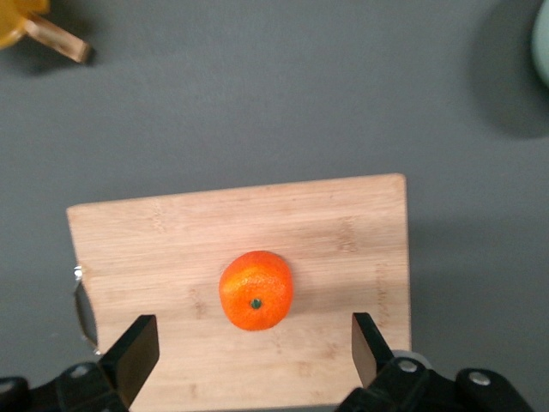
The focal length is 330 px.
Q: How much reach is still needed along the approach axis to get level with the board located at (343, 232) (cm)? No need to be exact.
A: 16 centimetres forward.
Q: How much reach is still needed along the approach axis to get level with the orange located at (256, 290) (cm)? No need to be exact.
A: 11 centimetres forward.
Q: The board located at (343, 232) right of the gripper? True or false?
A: true
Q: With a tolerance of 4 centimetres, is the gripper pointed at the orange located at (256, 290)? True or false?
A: true
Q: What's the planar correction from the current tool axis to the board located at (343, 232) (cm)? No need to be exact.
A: 7 centimetres right; 3 centimetres up.
